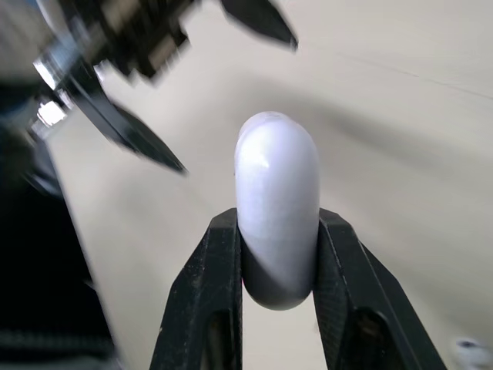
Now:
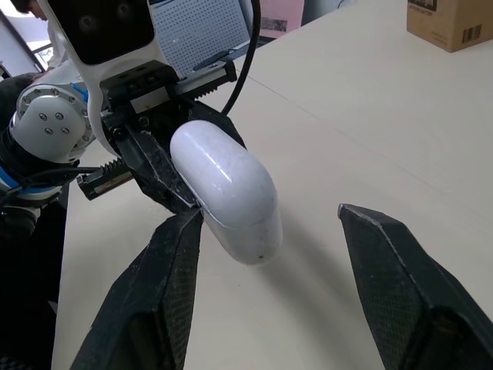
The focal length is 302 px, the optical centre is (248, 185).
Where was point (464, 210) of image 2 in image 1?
[426, 80]
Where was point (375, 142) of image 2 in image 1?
[335, 38]
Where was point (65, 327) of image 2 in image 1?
[109, 285]
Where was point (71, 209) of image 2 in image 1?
[71, 190]
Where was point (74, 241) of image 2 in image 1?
[86, 217]
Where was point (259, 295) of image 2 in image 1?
hidden
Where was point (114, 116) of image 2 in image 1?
moved
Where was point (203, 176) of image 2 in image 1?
moved
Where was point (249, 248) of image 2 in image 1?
moved
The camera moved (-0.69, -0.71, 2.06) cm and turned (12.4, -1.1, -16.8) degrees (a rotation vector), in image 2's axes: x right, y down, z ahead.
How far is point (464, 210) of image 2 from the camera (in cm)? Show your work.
In image 1: (426, 80)
Lens distortion: small
With the camera's turn undone = (426, 80) rotated by (-12.4, 1.1, 16.8) degrees = (441, 202)
Shift in x = 441 - 464 = -23 px
Pixels from centre = 441 - 248 = 193 px
Depth = (focal length × move right - pixels from centre × move ahead) / shift = (302 × (-0.69) - 193 × 2.06) / (-23) = (-208.38 - 397.58) / (-23) = -605.96 / (-23) = 26.3 cm
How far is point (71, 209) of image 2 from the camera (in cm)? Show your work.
In image 1: (71, 190)
Lens distortion: small
With the camera's turn undone = (71, 190) rotated by (-12.4, 1.1, 16.8) degrees = (74, 204)
Shift in y = 204 - 209 = -5 px, too small to triangulate
Estimated depth ≈ 45.2 cm
